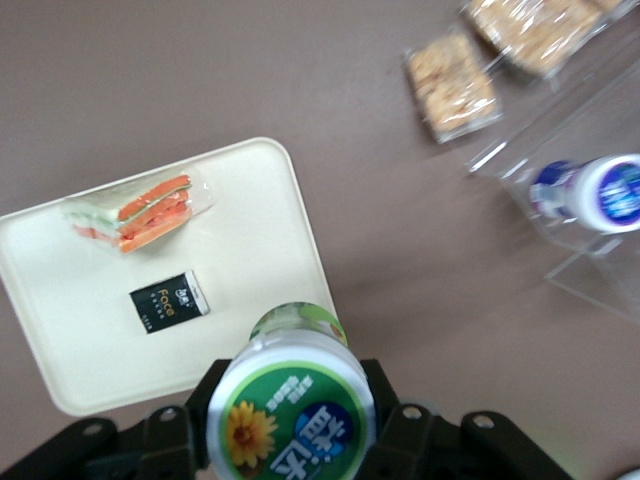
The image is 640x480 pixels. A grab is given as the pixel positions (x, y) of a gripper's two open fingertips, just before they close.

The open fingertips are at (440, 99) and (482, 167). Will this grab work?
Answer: No

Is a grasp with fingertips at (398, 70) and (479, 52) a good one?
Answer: Yes

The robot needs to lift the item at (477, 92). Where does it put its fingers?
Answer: [[408, 99], [489, 73]]

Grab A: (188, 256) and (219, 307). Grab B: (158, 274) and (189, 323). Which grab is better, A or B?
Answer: B

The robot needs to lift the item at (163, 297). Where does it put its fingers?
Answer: [[160, 270], [184, 329]]

